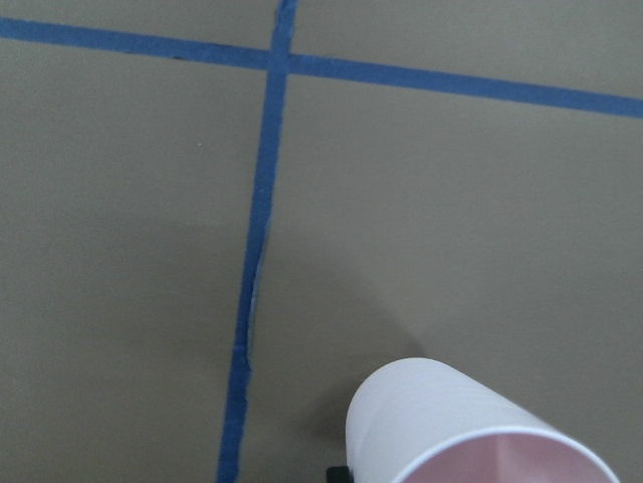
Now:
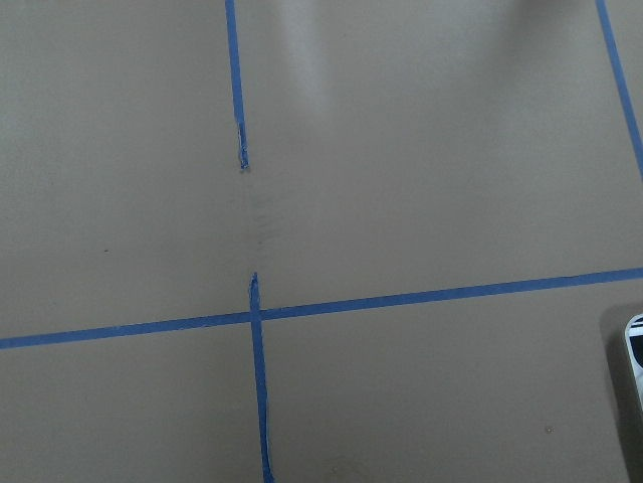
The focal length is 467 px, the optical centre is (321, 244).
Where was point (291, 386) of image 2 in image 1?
[321, 209]
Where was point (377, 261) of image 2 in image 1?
[529, 21]
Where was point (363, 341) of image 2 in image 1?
[472, 158]
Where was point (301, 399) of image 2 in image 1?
[335, 237]
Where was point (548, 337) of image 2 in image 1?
out of view
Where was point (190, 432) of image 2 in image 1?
[105, 248]
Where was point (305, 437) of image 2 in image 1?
[328, 306]
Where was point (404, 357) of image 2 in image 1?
[541, 205]
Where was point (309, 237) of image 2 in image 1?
out of view
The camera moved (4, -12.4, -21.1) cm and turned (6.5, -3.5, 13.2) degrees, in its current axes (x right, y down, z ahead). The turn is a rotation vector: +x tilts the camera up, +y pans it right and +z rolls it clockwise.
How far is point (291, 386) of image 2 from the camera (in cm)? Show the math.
Match in image 1: (321, 209)
Lens distortion: small
Without the rotation = (321, 209) rotated by (-6.5, 3.5, -13.2) degrees = (347, 259)
Disparity in y = 259 - 386 = -127 px
Pixels from centre = 259 - 244 = 15 px
Depth = (focal length * move down - pixels from centre * move ahead) / disparity = (467 * (-12.4) - 15 * (-21.1)) / (-127) = (-5790.8 - (-316.5)) / (-127) = -5474.3 / (-127) = 43.1 cm
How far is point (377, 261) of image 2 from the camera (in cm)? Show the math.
Match in image 1: (529, 21)
Lens distortion: small
Without the rotation = (529, 21) rotated by (-6.5, 3.5, -13.2) degrees = (502, 35)
Disparity in y = 35 - 261 = -226 px
Pixels from centre = 35 - 244 = -209 px
Depth = (focal length * move down - pixels from centre * move ahead) / disparity = (467 * (-12.4) - (-209) * (-21.1)) / (-226) = (-5790.8 - 4409.9) / (-226) = -10200.7 / (-226) = 45.1 cm
